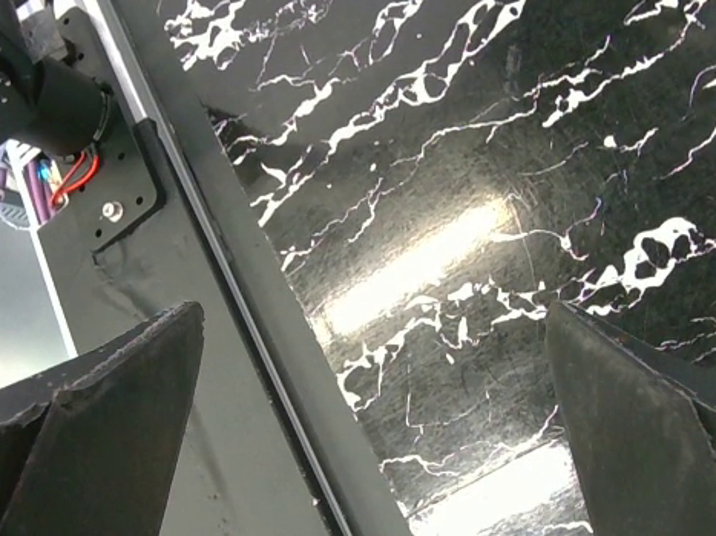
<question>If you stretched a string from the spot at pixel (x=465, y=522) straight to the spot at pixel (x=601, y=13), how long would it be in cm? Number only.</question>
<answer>28.1</answer>
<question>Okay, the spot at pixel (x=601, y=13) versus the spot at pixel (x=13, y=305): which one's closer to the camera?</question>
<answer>spot at pixel (x=601, y=13)</answer>
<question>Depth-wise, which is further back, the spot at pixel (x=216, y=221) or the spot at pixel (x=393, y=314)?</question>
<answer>spot at pixel (x=216, y=221)</answer>
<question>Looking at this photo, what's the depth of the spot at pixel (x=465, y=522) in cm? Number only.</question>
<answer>30.9</answer>
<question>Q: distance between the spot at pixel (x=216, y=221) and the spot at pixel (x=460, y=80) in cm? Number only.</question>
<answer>18.4</answer>
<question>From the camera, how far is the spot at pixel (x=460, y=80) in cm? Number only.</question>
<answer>34.3</answer>
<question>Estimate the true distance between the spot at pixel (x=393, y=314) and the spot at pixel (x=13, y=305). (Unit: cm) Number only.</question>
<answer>30.5</answer>
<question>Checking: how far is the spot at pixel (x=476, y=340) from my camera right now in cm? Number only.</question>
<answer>31.9</answer>
